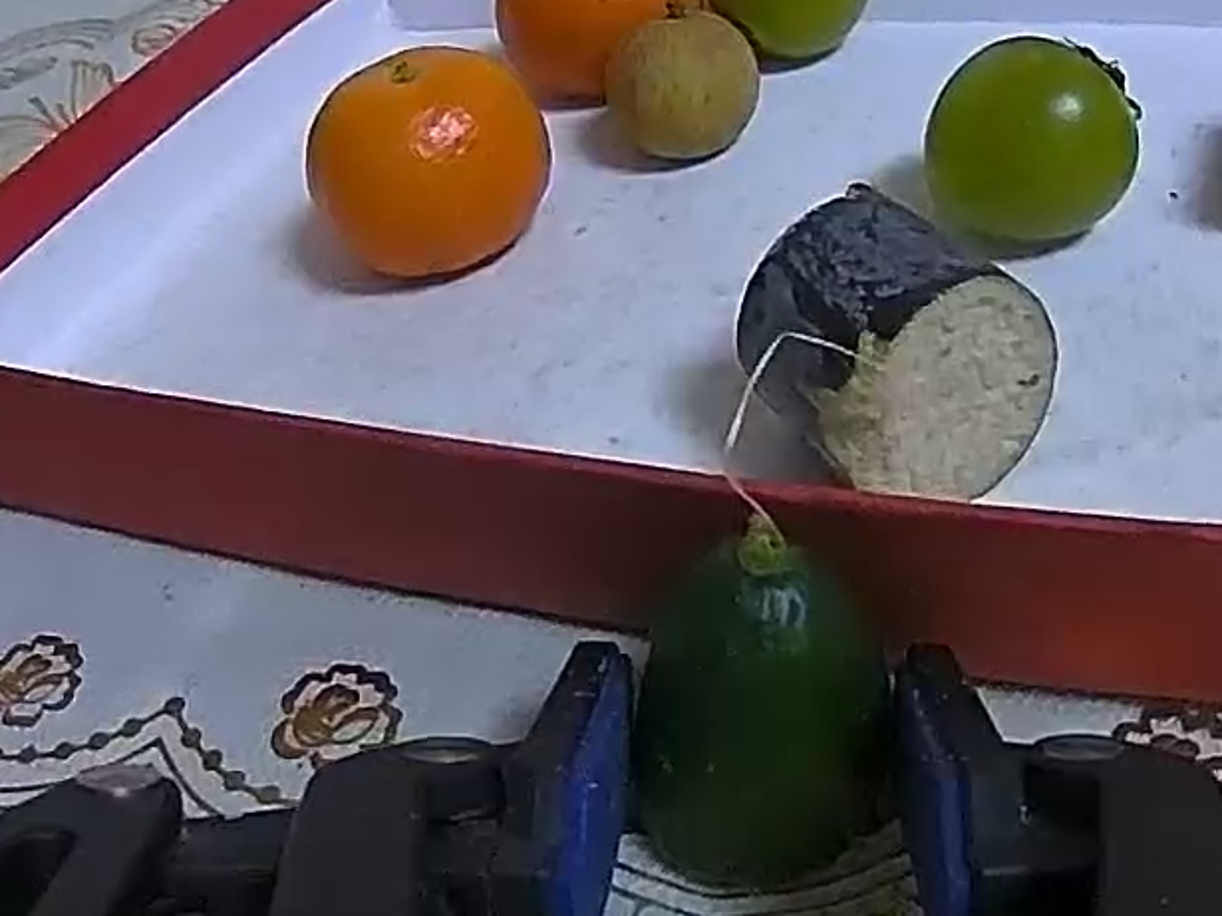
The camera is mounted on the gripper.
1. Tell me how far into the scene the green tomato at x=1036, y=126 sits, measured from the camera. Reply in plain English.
The camera is separated from the green tomato at x=1036, y=126 by 23.3 centimetres.
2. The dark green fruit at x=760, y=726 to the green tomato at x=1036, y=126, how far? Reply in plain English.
From the dark green fruit at x=760, y=726 to the green tomato at x=1036, y=126 it is 13.2 centimetres.
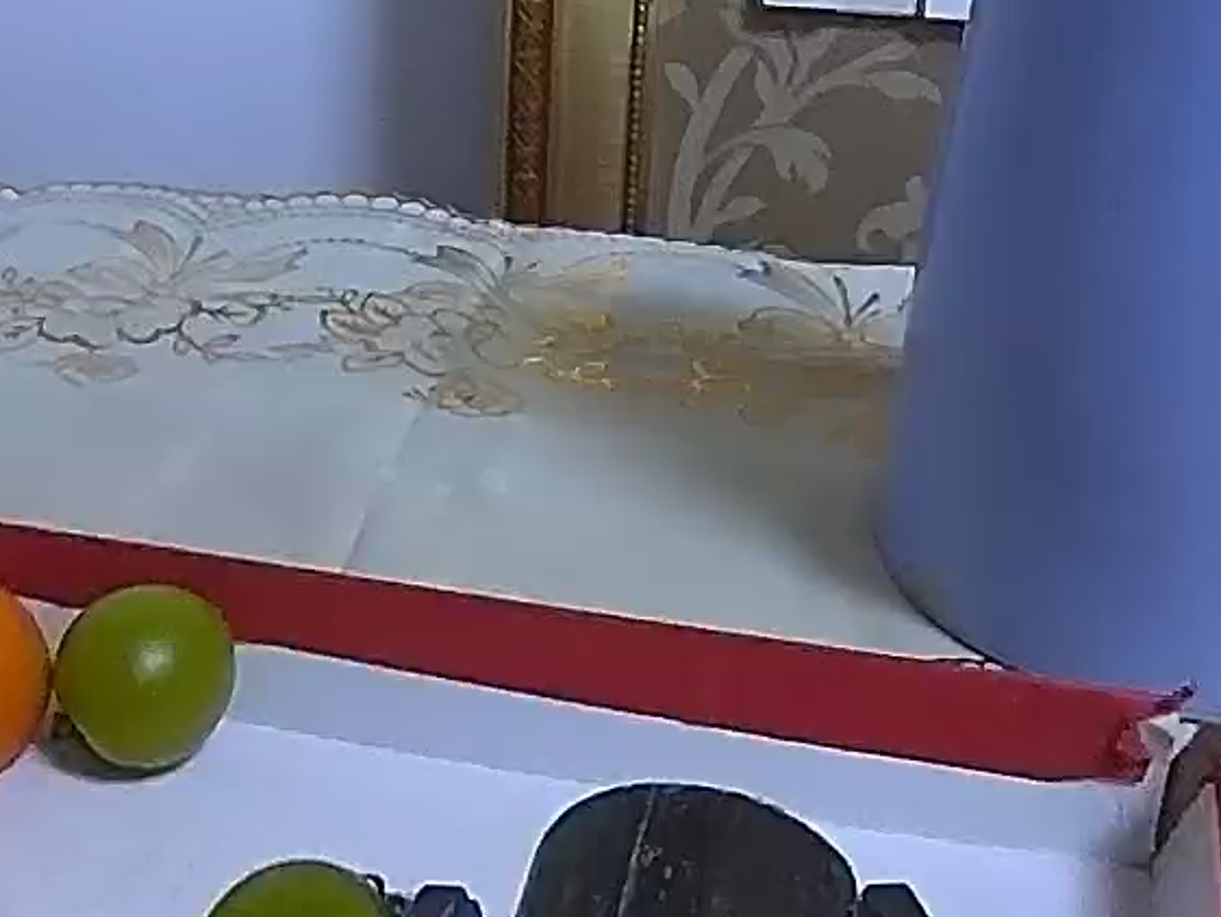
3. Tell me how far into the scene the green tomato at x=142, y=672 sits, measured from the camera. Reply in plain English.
The camera is separated from the green tomato at x=142, y=672 by 29.1 centimetres.
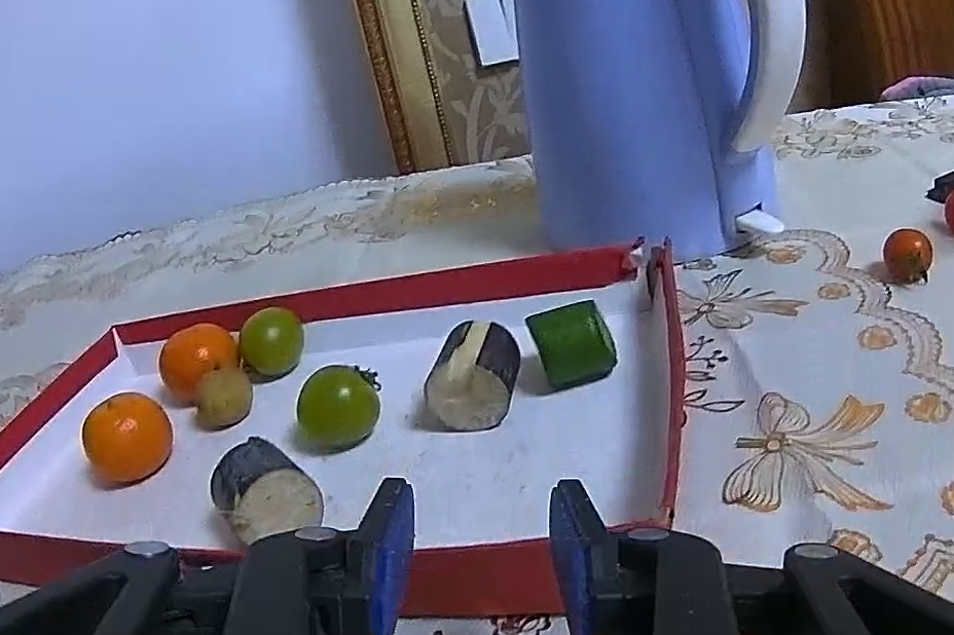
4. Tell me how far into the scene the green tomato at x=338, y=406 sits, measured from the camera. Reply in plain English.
The camera is separated from the green tomato at x=338, y=406 by 30.9 centimetres.
